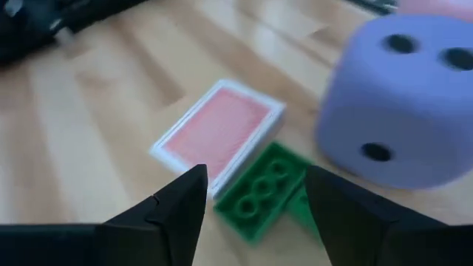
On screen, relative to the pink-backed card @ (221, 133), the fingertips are lower.
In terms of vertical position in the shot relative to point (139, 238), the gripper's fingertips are further up.
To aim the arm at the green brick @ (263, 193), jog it 0.006 m right and 0.032 m down.
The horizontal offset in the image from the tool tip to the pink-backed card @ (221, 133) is 0.023 m left.
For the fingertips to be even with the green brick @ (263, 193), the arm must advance 0.035 m.
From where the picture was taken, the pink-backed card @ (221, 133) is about 0.185 m away.
